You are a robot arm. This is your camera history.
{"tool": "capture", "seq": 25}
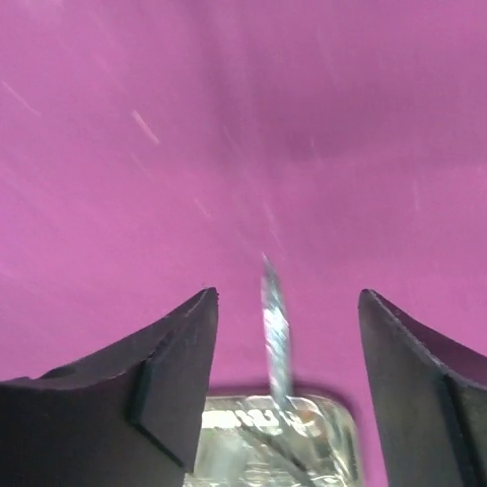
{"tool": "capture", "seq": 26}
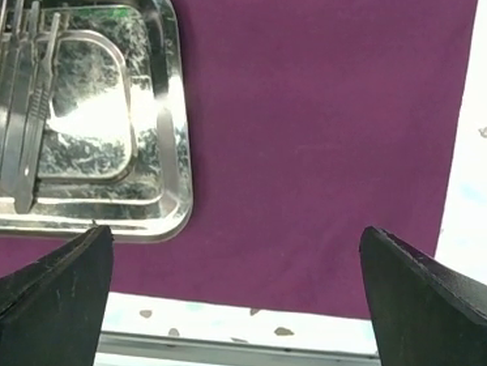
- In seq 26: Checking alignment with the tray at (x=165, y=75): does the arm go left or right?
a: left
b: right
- a
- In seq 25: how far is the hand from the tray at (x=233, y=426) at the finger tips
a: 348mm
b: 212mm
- b
